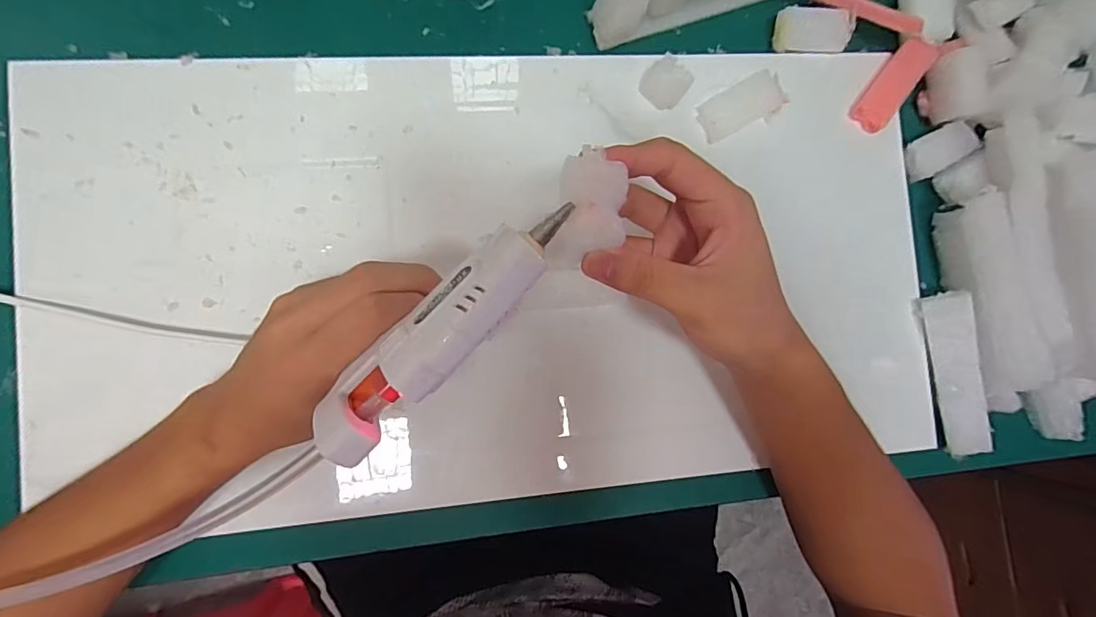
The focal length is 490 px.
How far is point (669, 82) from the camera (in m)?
0.33
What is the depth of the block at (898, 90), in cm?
36.7
